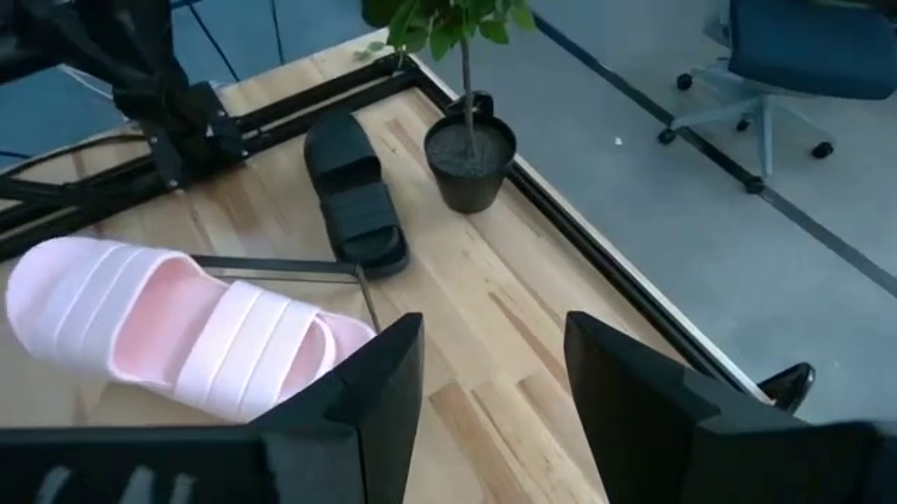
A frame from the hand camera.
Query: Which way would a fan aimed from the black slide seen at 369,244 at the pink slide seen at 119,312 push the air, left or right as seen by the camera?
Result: left
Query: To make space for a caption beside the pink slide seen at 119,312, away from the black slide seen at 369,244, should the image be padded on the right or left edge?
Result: left
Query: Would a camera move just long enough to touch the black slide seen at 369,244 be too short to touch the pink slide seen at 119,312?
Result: no
